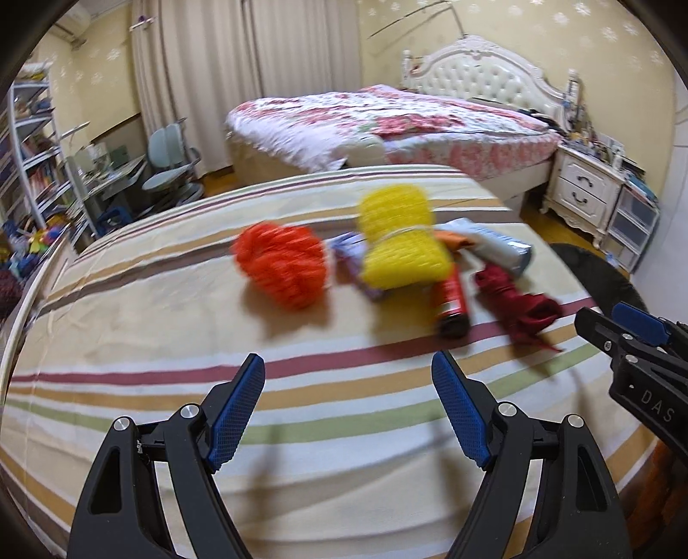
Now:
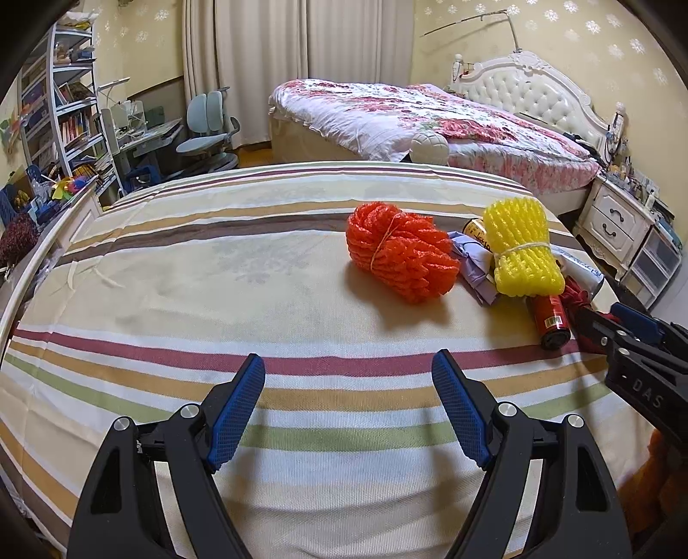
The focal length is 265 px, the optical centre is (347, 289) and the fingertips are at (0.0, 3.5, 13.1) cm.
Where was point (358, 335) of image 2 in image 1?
[244, 345]
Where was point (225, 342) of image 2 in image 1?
[152, 361]
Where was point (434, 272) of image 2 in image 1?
[301, 278]
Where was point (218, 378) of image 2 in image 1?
[147, 390]
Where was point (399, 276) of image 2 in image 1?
[271, 288]
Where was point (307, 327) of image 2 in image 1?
[207, 342]
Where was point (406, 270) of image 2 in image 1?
[277, 281]
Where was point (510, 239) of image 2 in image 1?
[382, 229]
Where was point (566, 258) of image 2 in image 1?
[483, 234]
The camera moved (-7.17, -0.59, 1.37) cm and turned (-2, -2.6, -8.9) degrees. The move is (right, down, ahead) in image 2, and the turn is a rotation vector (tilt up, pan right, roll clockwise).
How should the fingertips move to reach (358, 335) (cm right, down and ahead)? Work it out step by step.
In image 1: (244, 345)
Lens distortion: too large to triangulate
Depth ≈ 15.4 cm
Right of the camera = (x − centre x) × depth ÷ focal length = (358 − 347) × 15.4 ÷ 265 = 0.6 cm
Down from the camera = (y − centre y) × depth ÷ focal length = (335 − 289) × 15.4 ÷ 265 = 2.7 cm
Offset = (right, down, depth) − fingertips = (0.6, 2.7, 15.4) − (0.0, 3.5, 13.1) = (0.6, -0.8, 2.3) cm
Between the fingers? no
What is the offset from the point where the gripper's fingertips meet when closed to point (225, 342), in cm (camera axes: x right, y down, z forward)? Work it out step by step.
In image 1: (152, 361)
Lens distortion: too large to triangulate
Depth ≈ 14.8 cm
Right of the camera ≈ -7.5 cm
Down from the camera ≈ 3.3 cm
Offset = (right, down, depth) − fingertips = (-7.5, 3.3, 14.8) − (0.0, 3.5, 13.1) = (-7.5, -0.2, 1.7) cm
Between the fingers? no
